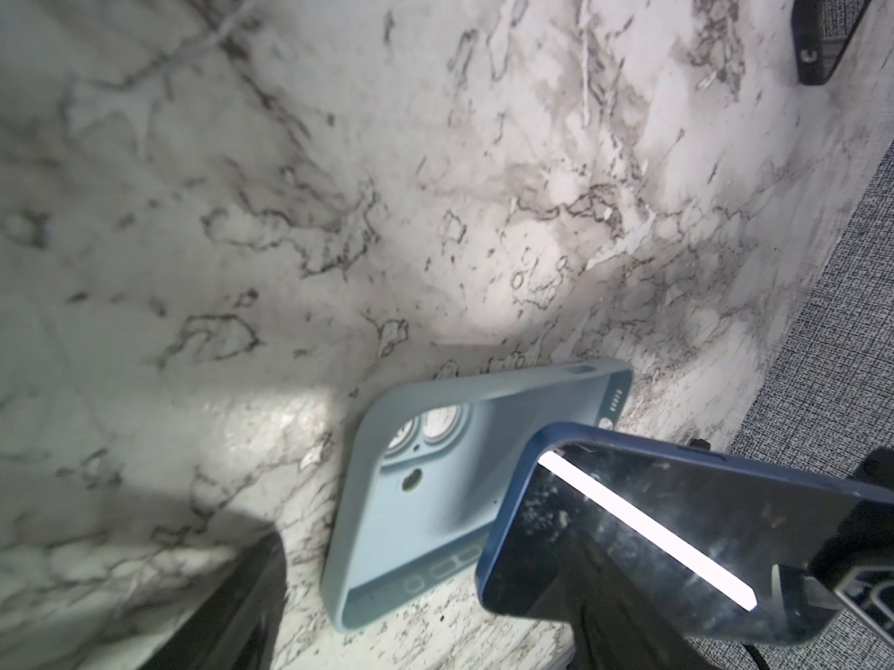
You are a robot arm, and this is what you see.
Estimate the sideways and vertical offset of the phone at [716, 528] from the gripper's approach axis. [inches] right by 3.9 inches, then down by 0.8 inches
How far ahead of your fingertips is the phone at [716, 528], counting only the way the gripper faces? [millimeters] 24 millimeters
